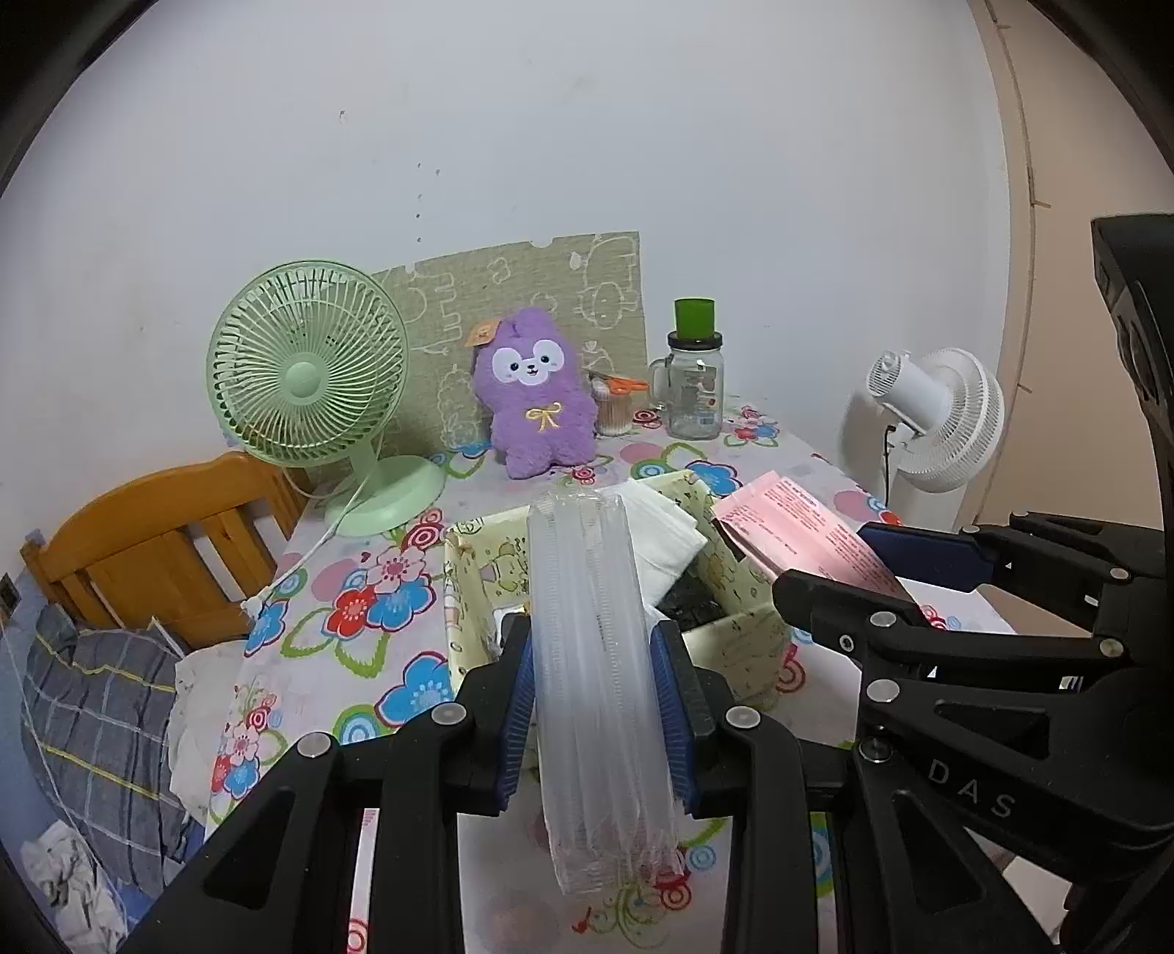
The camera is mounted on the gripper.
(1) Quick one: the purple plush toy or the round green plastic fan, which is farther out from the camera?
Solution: the purple plush toy
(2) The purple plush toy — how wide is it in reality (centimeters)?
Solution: ~12.1 cm
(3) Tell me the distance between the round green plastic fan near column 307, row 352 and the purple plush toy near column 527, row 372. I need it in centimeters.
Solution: ~27.1 cm
